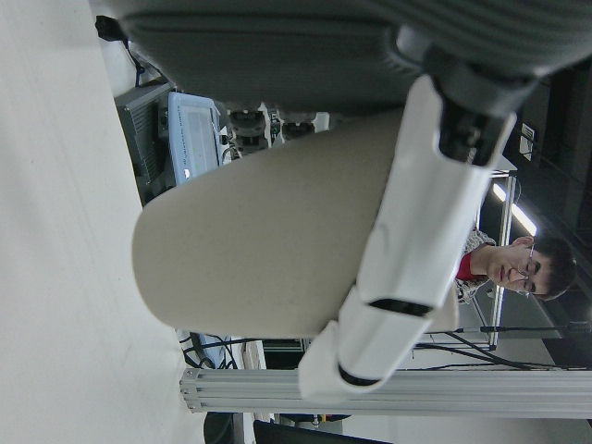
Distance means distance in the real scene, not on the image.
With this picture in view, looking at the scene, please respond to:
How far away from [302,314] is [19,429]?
367 millimetres

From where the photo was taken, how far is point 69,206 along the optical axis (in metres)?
0.425

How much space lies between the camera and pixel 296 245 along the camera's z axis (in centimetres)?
10.8

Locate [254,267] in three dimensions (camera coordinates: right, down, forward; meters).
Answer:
(-0.011, 0.012, 0.112)

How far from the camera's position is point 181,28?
0.075 m

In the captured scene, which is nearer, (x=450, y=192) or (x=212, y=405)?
(x=450, y=192)

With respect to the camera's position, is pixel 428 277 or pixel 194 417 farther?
pixel 194 417

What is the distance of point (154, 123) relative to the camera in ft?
2.122

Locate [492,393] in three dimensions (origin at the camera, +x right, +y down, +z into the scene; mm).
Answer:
(269, 239, 589)

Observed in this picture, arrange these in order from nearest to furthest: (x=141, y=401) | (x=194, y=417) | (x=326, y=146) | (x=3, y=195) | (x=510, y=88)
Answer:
(x=510, y=88)
(x=326, y=146)
(x=3, y=195)
(x=141, y=401)
(x=194, y=417)

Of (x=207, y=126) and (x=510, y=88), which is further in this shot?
(x=207, y=126)

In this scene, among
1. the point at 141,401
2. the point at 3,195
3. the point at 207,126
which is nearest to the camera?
the point at 3,195

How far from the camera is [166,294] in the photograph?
0.125 m

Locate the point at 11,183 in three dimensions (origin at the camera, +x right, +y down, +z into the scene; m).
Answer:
(-0.238, -0.031, 0.355)

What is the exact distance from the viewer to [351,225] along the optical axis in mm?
103

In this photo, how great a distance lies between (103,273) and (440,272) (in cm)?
46.5

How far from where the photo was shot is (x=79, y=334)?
0.432m

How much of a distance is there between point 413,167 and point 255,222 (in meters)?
0.048

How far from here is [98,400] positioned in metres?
0.459

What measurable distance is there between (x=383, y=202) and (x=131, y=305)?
20.09 inches

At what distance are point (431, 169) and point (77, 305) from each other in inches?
17.41

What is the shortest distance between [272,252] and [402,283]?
3.7 centimetres

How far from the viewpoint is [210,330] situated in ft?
0.425
